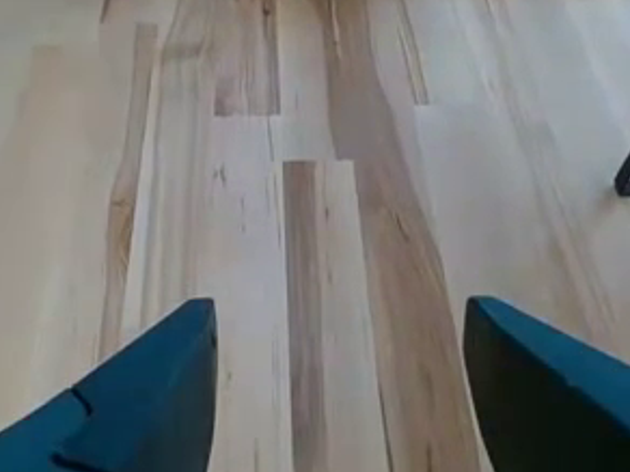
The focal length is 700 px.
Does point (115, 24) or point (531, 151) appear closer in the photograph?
point (531, 151)

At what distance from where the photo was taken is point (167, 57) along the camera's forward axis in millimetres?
491

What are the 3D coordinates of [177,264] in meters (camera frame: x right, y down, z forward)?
(-0.077, 0.015, 0.393)

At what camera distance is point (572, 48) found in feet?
1.693

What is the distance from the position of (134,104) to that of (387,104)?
0.559 ft

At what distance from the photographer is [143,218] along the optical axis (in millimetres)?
409

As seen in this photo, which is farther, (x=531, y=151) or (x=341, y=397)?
(x=531, y=151)

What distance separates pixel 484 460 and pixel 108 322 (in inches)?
7.92

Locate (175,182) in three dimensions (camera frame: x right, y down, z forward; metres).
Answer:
(-0.086, -0.033, 0.426)

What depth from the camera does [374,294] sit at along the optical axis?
38.9 centimetres

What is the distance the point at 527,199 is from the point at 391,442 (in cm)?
17.8

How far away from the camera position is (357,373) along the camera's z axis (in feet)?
1.186

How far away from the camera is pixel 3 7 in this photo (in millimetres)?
515

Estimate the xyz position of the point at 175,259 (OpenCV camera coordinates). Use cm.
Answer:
(-7.9, 1.3, 39.5)

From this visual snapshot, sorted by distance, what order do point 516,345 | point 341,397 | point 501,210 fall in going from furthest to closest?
point 501,210
point 341,397
point 516,345

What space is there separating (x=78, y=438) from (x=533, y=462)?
5.3 cm

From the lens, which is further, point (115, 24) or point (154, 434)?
point (115, 24)

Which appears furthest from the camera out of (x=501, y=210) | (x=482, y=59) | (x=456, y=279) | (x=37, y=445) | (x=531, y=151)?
(x=482, y=59)

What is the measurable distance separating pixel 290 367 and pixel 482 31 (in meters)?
0.306

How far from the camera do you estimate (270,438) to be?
0.340 metres

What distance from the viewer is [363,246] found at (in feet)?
1.333

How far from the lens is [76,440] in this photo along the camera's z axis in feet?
0.205

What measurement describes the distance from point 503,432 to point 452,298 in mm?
299
